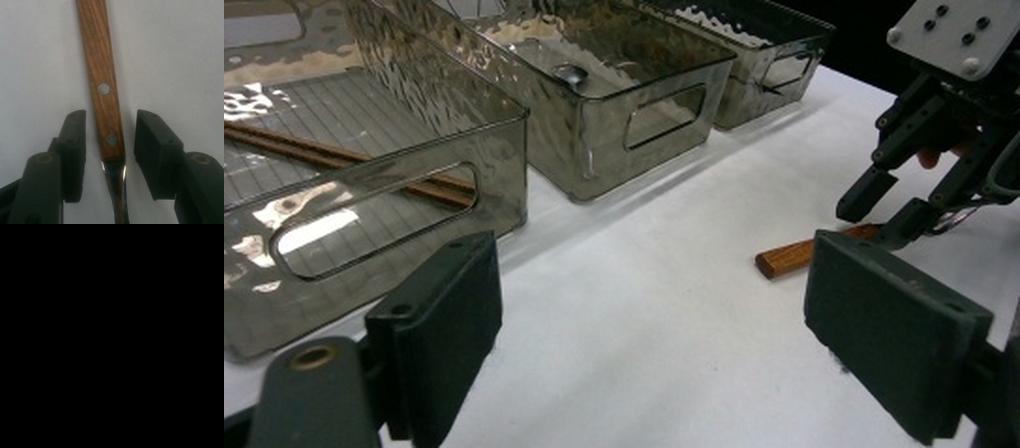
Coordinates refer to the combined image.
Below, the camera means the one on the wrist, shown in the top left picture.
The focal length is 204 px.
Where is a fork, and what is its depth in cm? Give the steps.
Location: (101, 78)
Opposite edges: (94, 112), (119, 109)
Size in the image = √((119 − 94)² + (112 − 109)²) = 25 px
True size ≈ 1.3 cm
Depth = focal length × true size ÷ size in the image = 204 × 1.3 ÷ 25 = 10.6 cm
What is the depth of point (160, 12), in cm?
11.8
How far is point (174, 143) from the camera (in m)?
0.070
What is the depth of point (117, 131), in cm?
10.5
